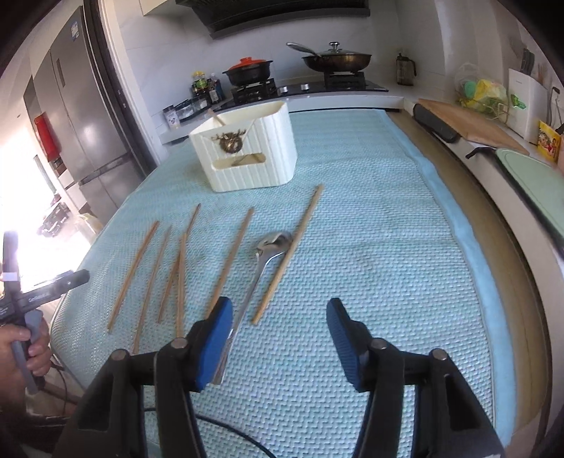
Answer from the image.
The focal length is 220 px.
Operator: What's the z-distance of the spot at (126, 183) from the camera? In centimetres, please. No need to be exact.
Robot: 97 cm
Operator: I want to know how far the spot at (118, 343) is from the camera. In centimetres, please. No need to be exact.
Robot: 21 cm
Operator: Please report the distance between the lens and the spot at (238, 378). In centimetres, please. No need to be exact.
Robot: 17 cm
Operator: Are the camera and the spot at (217, 256) separated by more than 70 cm? Write 1 for yes and 0 for no.
Robot: 0
Operator: How much is the distance from the spot at (118, 343) to the spot at (238, 378)? In centimetres, please. No need to be exact.
Robot: 18 cm
Operator: Quick one: depth of the spot at (383, 202)? In centimetres, please. No need to be exact.
Robot: 28 cm
